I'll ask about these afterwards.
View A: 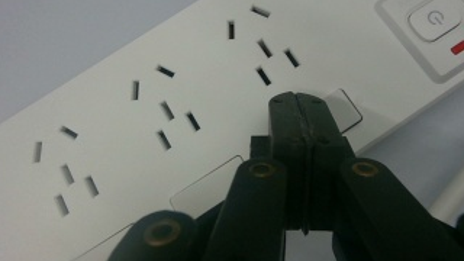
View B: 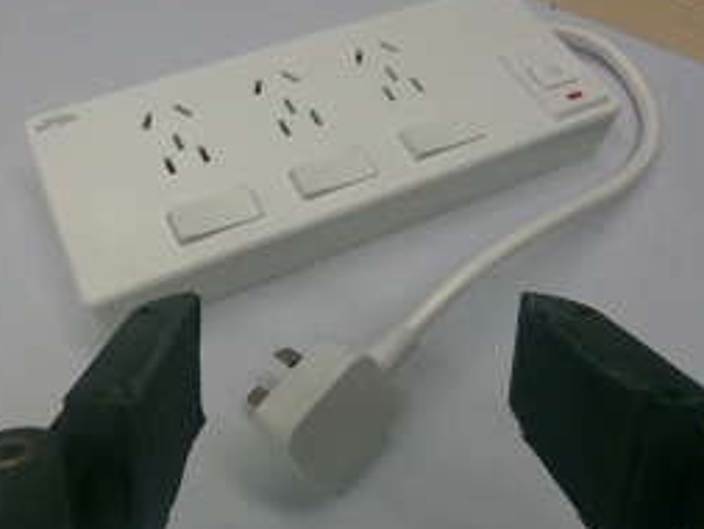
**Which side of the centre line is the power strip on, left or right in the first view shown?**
right

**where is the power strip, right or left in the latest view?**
left

